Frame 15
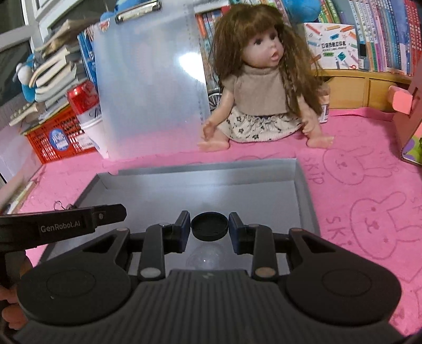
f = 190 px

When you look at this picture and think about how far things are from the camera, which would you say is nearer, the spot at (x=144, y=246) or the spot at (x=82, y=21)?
The spot at (x=144, y=246).

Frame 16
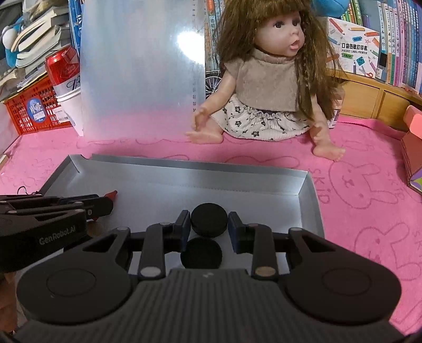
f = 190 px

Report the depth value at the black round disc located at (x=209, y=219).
16.3 cm.

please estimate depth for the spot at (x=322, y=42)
19.0 cm.

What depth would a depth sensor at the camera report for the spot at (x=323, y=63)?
20.3 cm.

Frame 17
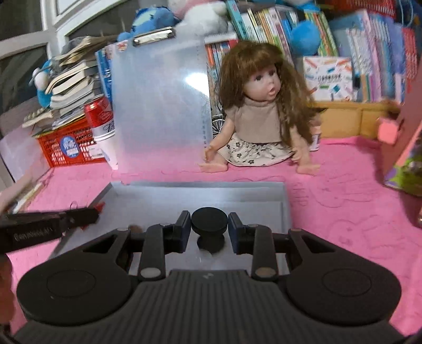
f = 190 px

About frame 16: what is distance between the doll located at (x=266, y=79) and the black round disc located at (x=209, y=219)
19.0 cm.

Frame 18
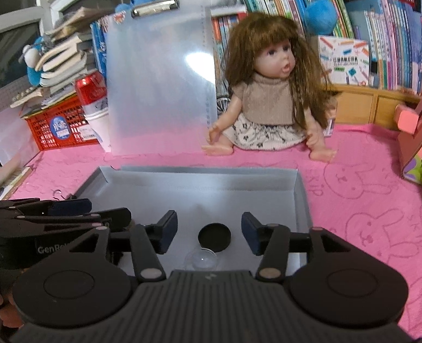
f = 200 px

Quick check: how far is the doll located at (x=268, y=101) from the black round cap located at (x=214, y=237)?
22.4 cm.

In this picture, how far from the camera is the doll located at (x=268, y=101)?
30.4 cm.

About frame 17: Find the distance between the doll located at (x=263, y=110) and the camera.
32.4 cm.

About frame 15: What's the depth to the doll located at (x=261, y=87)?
28.1 cm.

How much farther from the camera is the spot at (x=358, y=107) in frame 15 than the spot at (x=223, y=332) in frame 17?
28.3 cm.

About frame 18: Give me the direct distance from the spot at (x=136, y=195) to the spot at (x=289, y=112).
26.6 cm.

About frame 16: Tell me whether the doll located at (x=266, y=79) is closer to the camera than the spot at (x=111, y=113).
Yes.

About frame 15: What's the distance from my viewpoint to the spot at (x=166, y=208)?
23.7 cm.

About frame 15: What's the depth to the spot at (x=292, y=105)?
27.3 cm.

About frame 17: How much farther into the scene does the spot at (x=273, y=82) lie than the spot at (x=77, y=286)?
24.1 cm.

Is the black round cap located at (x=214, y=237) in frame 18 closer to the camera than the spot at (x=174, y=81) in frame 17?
Yes.

